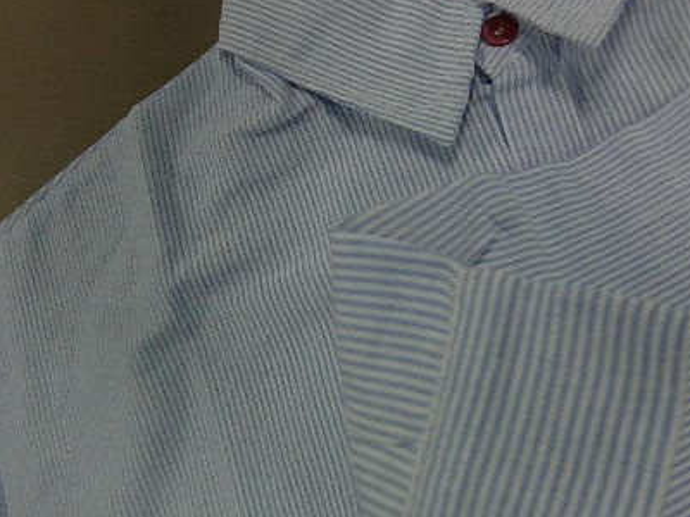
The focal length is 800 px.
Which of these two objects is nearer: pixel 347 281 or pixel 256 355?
pixel 347 281

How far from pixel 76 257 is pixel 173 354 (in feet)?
0.204

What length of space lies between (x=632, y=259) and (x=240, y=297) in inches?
5.54

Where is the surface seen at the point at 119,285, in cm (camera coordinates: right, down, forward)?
(-8.9, 1.1, 31.9)

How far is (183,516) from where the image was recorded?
0.971ft

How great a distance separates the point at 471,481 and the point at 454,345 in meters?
0.033

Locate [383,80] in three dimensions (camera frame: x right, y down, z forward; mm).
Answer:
(14, -65, 297)

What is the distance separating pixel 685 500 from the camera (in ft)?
0.775

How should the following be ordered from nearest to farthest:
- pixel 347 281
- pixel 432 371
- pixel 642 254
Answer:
pixel 432 371 < pixel 347 281 < pixel 642 254

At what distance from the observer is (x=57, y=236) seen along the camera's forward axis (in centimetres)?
33.6

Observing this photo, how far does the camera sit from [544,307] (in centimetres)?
19.0

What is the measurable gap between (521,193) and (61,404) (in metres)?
0.198

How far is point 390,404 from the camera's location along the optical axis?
0.659ft

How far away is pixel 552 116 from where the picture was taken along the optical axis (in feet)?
0.909

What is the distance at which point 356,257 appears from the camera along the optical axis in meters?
0.221

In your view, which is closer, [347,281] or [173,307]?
[347,281]

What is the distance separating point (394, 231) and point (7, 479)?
0.640 ft

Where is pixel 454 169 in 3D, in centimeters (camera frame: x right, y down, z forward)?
(3.9, -3.1, 28.4)

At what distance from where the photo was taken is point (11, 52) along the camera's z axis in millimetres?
361

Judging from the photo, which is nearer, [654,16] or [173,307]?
[654,16]

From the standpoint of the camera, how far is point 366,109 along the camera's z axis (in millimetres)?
292

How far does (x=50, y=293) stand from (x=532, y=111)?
20.5 centimetres

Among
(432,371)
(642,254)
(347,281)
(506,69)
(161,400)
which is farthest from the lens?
(161,400)
